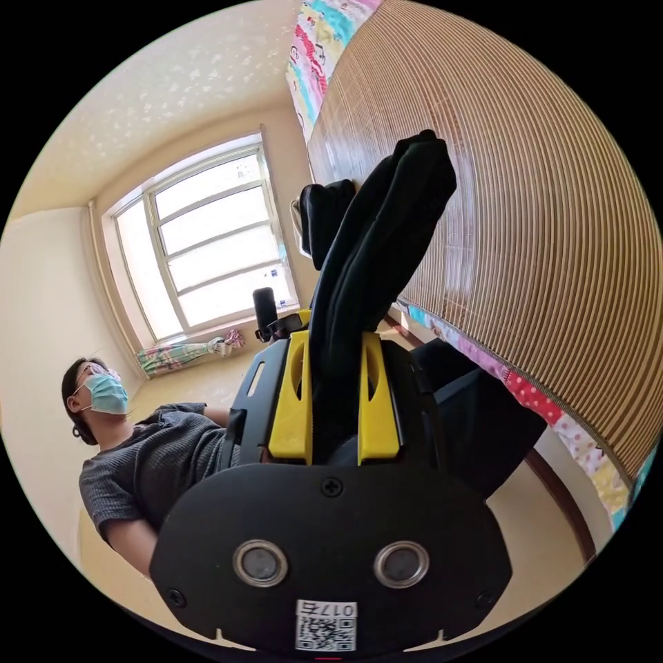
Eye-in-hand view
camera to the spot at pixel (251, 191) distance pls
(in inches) About 50.6 inches.
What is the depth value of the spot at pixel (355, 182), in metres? About 0.543 metres.
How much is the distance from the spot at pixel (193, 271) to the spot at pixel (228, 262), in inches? About 16.2 inches.
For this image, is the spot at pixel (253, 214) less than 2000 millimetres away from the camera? Yes.
